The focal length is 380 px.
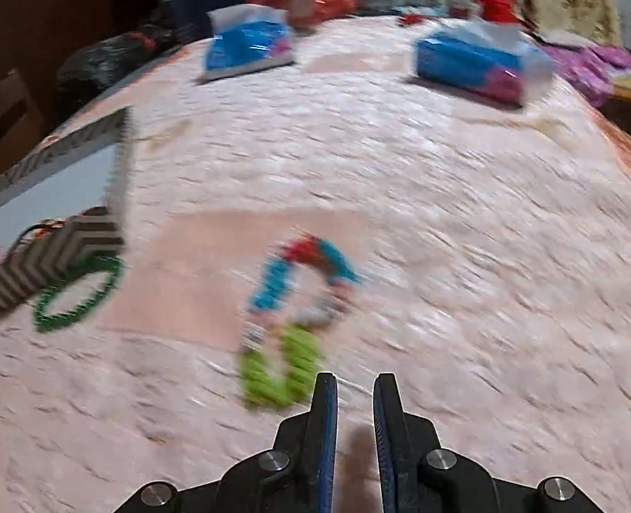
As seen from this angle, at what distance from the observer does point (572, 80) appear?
1.304 m

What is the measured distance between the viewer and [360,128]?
0.303 meters

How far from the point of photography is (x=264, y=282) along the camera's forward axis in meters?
0.190

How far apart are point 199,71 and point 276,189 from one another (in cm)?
44.6

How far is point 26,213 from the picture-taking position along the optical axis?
31.8cm

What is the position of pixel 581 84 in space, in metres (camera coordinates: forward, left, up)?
(1.281, -1.162, 0.809)

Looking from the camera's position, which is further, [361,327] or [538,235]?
[538,235]

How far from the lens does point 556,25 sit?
1.957 meters

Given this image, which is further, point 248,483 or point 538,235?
point 538,235

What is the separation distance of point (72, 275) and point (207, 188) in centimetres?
11.6

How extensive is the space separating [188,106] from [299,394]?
16.07 inches

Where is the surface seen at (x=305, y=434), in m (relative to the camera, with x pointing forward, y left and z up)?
(0.086, 0.003, -0.043)

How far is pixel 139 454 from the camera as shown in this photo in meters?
0.131

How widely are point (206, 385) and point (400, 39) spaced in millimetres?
605

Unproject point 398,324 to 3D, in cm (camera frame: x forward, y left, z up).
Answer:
(16.1, -3.6, -2.9)

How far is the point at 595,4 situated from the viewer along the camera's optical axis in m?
1.752

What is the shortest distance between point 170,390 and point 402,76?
15.57 inches

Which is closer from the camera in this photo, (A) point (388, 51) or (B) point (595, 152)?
(B) point (595, 152)

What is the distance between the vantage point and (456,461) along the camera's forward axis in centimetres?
6.9

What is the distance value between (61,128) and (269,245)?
0.573 m

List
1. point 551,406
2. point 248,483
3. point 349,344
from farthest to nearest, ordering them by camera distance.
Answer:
point 349,344, point 551,406, point 248,483

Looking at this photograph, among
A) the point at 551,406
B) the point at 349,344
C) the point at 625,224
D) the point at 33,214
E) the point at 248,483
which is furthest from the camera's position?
the point at 33,214

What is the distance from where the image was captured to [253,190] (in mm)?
256
